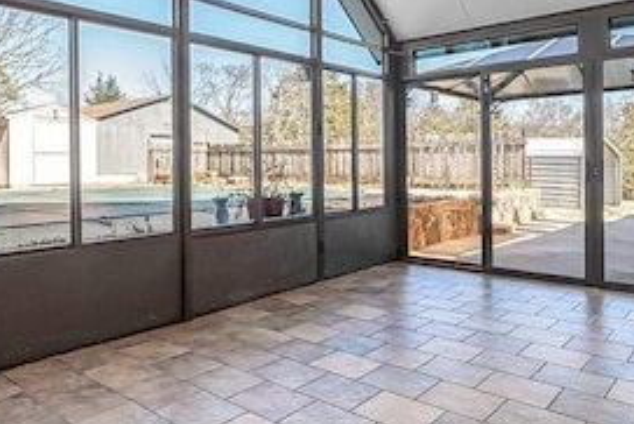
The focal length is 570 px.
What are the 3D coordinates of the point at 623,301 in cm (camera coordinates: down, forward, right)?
(72, 548, 255)

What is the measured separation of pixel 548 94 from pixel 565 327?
2.56 meters

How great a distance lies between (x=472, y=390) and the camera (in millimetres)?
3395

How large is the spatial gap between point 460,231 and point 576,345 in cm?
294

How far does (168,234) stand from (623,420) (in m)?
3.00

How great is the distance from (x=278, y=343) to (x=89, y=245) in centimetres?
147

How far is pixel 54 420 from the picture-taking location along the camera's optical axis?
274 cm

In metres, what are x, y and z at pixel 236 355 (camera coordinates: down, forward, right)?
(0.91, 3.78, -0.56)

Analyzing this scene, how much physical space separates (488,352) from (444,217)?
3301mm

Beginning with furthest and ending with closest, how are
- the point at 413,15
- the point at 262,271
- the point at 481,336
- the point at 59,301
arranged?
the point at 413,15 → the point at 262,271 → the point at 481,336 → the point at 59,301

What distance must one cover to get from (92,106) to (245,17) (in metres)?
1.86

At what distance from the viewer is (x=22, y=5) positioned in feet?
10.8

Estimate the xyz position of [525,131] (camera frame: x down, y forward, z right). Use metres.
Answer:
(-0.88, 6.27, 2.08)

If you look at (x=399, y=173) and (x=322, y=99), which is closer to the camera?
(x=322, y=99)

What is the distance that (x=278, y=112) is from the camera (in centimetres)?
548

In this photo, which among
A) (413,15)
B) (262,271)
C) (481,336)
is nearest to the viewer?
(481,336)

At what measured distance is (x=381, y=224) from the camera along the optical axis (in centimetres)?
694

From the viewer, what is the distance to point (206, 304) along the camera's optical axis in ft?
15.4

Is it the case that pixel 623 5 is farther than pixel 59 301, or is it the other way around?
pixel 623 5

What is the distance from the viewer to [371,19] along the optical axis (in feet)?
21.8

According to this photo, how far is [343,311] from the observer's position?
194 inches

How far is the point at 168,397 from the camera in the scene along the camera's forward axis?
3.09 metres
